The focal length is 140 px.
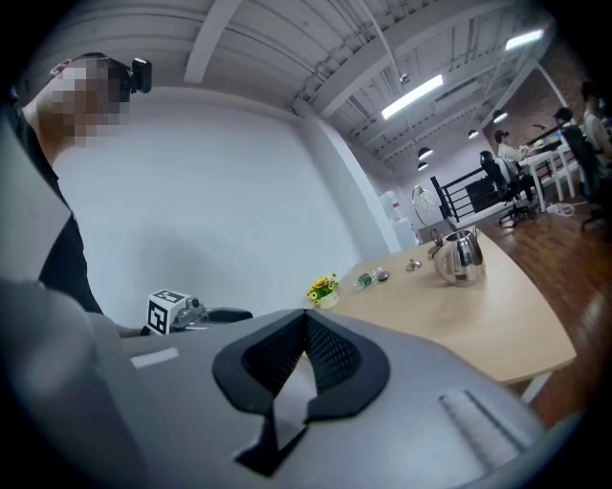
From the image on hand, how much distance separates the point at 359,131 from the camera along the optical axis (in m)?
2.789

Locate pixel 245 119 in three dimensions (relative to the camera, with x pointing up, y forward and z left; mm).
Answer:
(1126, 1040, 571)

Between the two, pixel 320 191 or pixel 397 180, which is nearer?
pixel 320 191

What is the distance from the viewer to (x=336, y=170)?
1500 mm

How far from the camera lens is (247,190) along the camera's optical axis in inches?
33.13

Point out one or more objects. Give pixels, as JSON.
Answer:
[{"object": "tea bag", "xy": [294, 391]}]

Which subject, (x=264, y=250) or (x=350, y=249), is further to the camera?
(x=350, y=249)

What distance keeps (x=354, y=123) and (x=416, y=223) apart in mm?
3738

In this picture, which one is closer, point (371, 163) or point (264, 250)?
point (264, 250)

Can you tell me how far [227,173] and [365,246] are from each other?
4.784ft

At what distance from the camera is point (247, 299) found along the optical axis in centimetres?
64.2

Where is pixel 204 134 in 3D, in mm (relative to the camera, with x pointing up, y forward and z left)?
(748, 738, 715)

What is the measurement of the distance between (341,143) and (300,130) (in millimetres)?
561

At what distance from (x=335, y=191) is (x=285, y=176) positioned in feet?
2.180

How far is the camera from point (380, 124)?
2525mm

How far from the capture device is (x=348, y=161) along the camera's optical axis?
151.8cm

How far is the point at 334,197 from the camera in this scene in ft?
4.913

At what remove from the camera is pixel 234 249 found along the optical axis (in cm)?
68.4
